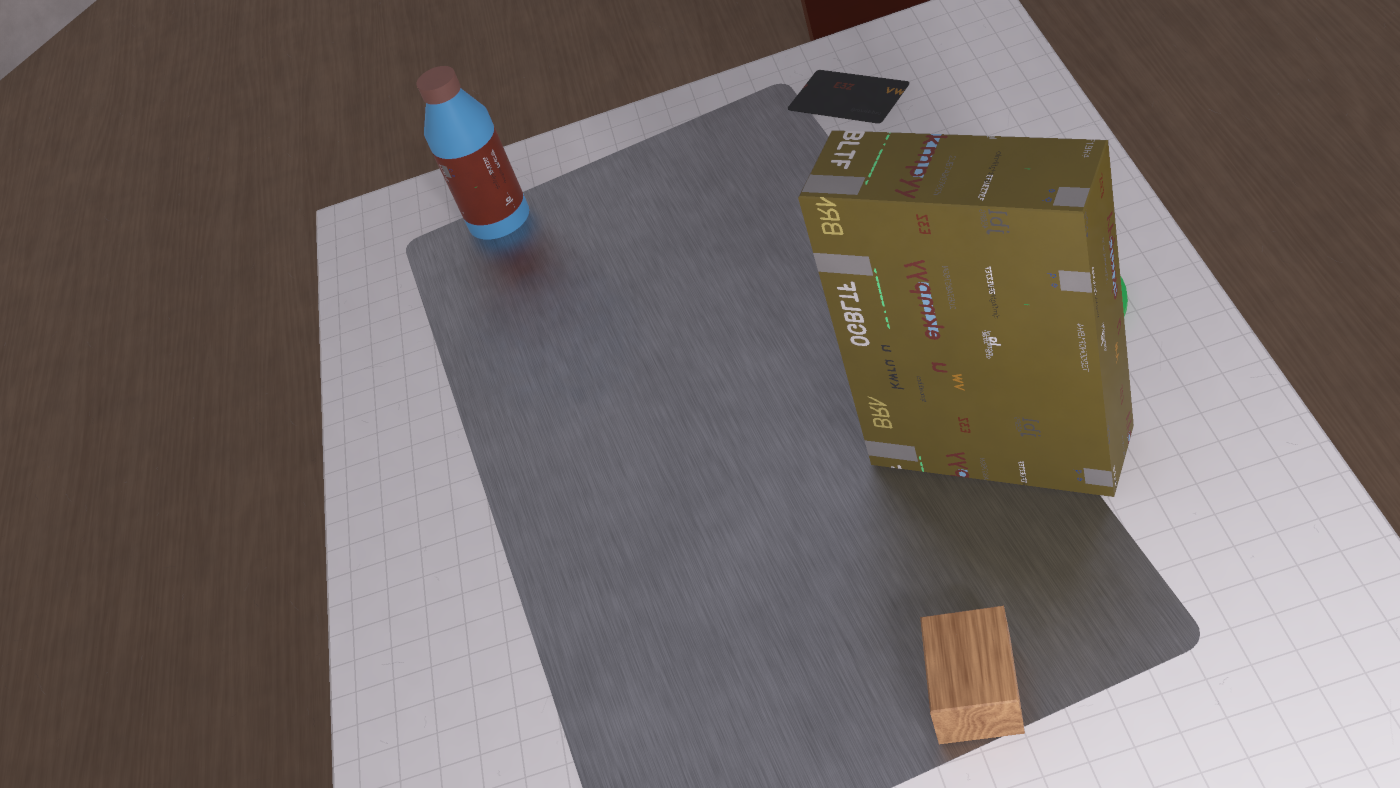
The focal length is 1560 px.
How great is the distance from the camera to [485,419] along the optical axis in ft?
3.597

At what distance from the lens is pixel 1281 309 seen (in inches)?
71.54

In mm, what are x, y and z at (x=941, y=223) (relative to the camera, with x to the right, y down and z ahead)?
(124, -87, 798)

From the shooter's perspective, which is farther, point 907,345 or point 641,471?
point 641,471

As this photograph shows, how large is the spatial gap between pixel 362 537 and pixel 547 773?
0.248 m

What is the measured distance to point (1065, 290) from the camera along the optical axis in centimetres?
80.1

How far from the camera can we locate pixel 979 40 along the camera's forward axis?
4.119 ft

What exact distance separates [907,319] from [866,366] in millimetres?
53

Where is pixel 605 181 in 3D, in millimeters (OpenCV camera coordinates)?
(-76, -171, 1253)

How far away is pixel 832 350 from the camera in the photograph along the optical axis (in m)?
1.055

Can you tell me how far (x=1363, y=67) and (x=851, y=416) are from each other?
1.394 metres

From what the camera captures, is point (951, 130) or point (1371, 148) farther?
point (1371, 148)

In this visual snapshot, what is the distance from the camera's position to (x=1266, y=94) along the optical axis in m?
2.083

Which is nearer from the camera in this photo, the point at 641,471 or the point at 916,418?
the point at 916,418

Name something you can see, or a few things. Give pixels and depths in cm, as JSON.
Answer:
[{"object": "block", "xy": [971, 675], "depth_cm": 81.5}, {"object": "card", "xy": [849, 96], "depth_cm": 124.6}]

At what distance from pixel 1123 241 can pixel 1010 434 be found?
22.6 cm

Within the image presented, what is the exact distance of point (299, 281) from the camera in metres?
2.355

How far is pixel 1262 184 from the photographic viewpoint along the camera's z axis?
196.7cm
